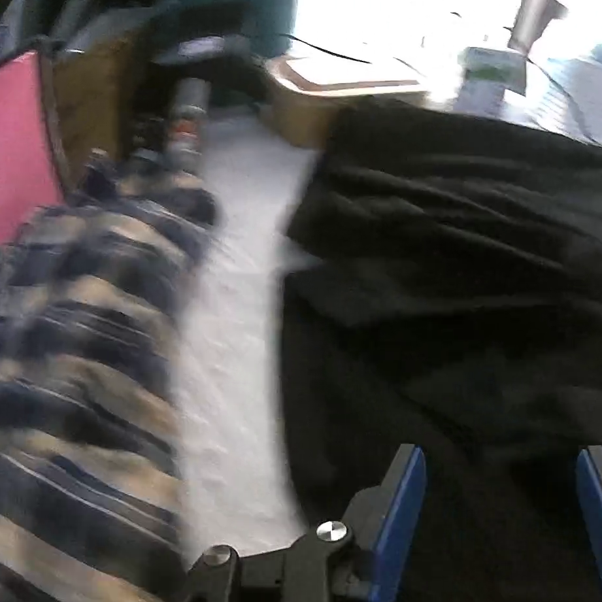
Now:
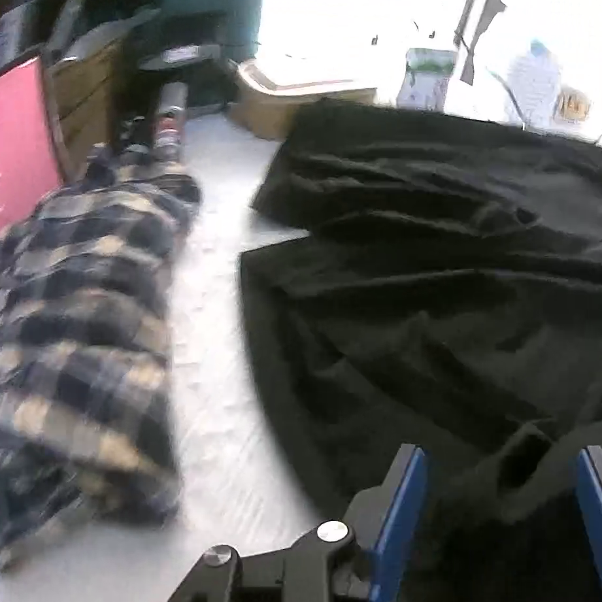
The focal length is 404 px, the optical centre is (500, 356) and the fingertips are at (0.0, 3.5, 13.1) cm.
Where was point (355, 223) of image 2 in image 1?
[409, 251]
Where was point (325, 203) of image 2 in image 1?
[373, 229]
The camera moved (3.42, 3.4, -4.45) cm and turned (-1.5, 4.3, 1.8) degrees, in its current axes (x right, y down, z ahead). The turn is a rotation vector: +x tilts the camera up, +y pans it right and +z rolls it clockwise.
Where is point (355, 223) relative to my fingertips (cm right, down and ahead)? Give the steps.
Same point in image 1: (409, 251)
Lens distortion: too large to triangulate
Depth by eye ≈ 24.0 cm
Right of the camera ≈ -9.5 cm
Down from the camera ≈ -8.6 cm
From the fingertips = (right, down, depth) − fingertips = (-9.5, -8.6, 24.0) − (0.0, 3.5, 13.1) = (-9.5, -12.1, 10.9) cm
Is that point where the fingertips would close? no
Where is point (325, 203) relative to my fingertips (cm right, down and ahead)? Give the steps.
Same point in image 1: (373, 229)
Lens distortion: too large to triangulate
Depth by eye ≈ 24.8 cm
Right of the camera ≈ -12.2 cm
Down from the camera ≈ -10.7 cm
From the fingertips = (right, down, depth) − fingertips = (-12.2, -10.7, 24.8) − (0.0, 3.5, 13.1) = (-12.2, -14.2, 11.7) cm
Is that point where the fingertips would close? no
